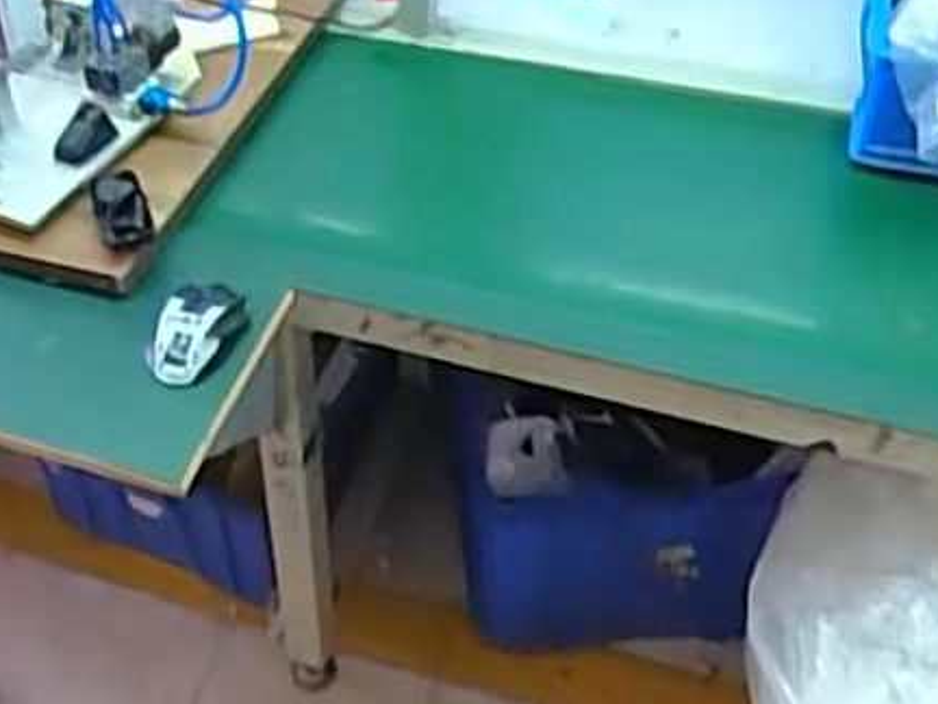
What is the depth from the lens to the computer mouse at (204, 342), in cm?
115.6
